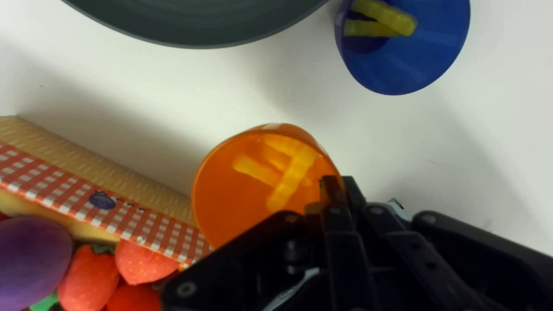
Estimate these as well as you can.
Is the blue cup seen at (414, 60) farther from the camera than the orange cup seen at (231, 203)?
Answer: yes
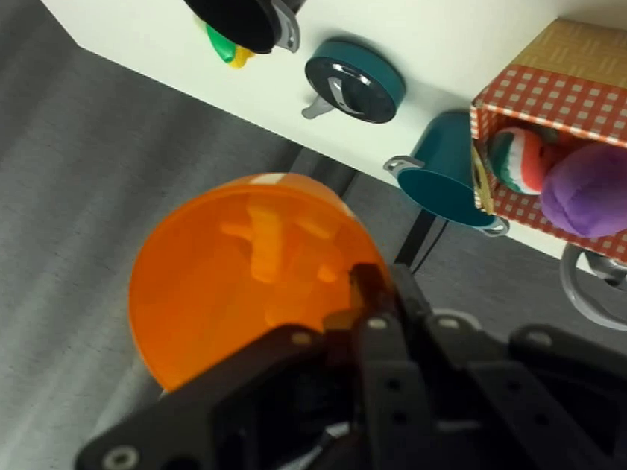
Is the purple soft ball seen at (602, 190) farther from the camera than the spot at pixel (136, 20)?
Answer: no
